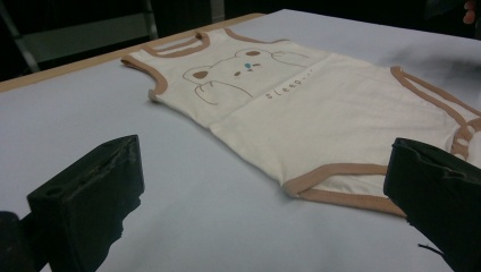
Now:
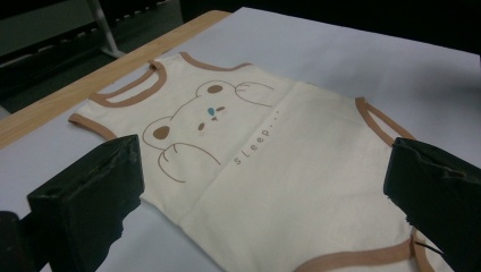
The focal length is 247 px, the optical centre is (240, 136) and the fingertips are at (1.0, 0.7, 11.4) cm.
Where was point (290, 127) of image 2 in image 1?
[323, 80]
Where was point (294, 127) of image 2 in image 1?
[326, 80]
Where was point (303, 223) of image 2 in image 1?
[330, 140]
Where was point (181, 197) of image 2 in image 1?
[212, 112]
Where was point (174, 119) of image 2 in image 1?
[213, 68]
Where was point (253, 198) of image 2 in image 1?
[282, 120]
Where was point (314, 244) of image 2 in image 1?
[341, 155]
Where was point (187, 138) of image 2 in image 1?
[223, 79]
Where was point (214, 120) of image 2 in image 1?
[250, 71]
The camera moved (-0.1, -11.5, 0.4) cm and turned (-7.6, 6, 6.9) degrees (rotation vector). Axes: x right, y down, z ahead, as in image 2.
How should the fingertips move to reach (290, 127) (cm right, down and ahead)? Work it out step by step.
In image 1: (323, 80)
Lens distortion: small
Corrected for the turn = (323, 80) rotated by (7.6, -6, -6.9) degrees = (289, 38)
Shift in y = 38 - 127 = -89 px
Pixels from centre = 38 - 136 = -98 px
Depth = (focal length · move down - pixels from centre · move ahead) / shift = (247 · (-11.5) - (-98) · 0.4) / (-89) = (-2840.5 - (-39.2)) / (-89) = -2801.3 / (-89) = 31.5 cm
Right of the camera = (x - centre x) · depth / focal length = (290 - 240) · 31.5 / 247 = 6.4 cm
Down from the camera = (y - centre y) · depth / focal length = (127 - 136) · 31.5 / 247 = -1.1 cm
From the fingertips = (right, down, depth) - fingertips = (6.4, -1.1, 31.5) - (1.0, 0.7, 11.4) = (5.4, -1.8, 20.1) cm
Between the fingers? no
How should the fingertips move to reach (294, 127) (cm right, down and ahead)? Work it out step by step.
In image 1: (326, 80)
Lens distortion: small
Corrected for the turn = (326, 80) rotated by (7.6, -6, -6.9) degrees = (292, 38)
Shift in y = 38 - 127 = -89 px
Pixels from centre = 38 - 136 = -98 px
Depth = (focal length · move down - pixels from centre · move ahead) / shift = (247 · (-11.5) - (-98) · 0.4) / (-89) = (-2840.5 - (-39.2)) / (-89) = -2801.3 / (-89) = 31.5 cm
Right of the camera = (x - centre x) · depth / focal length = (294 - 240) · 31.5 / 247 = 6.9 cm
Down from the camera = (y - centre y) · depth / focal length = (127 - 136) · 31.5 / 247 = -1.1 cm
From the fingertips = (right, down, depth) - fingertips = (6.9, -1.1, 31.5) - (1.0, 0.7, 11.4) = (5.9, -1.8, 20.1) cm
Between the fingers? no
